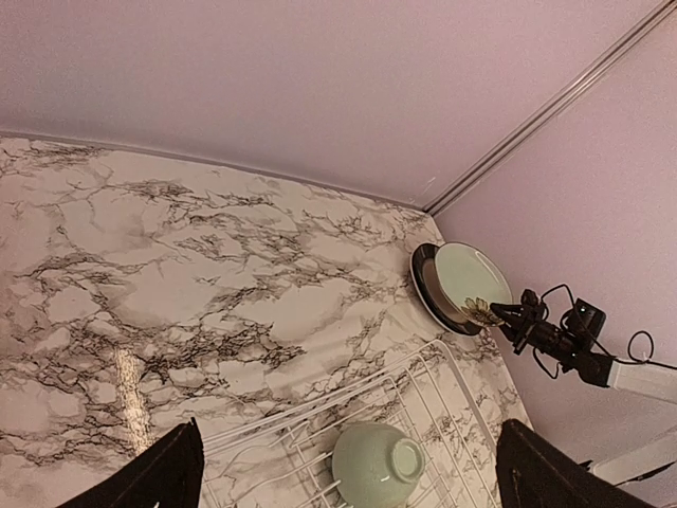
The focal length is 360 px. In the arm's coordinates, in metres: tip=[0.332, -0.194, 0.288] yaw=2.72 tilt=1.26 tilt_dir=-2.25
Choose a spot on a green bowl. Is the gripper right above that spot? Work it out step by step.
Green bowl: at (377, 463)
Spot straight below the gripper: (162, 481)
Error right in the picture ≈ 0.198 m
Error up in the picture ≈ 0.044 m
Picture right, in the arm's axes = (cos(yaw), sin(yaw)) = (cos(2.72), sin(2.72)) = (-0.912, 0.409)
Picture up, in the arm's axes = (-sin(yaw), cos(yaw)) = (-0.409, -0.912)
Move = error right × picture right + error up × picture up = 0.198 × (-0.912, 0.409) + 0.044 × (-0.409, -0.912) = (-0.199, 0.041) m
Target = tip + move = (0.332, -0.194) + (-0.199, 0.041) = (0.133, -0.153) m
Length of the move = √((-0.199)² + 0.041²) = 0.203 m
Lined up (within 0.02 m)? 0.203 ≥ 0.02, so no
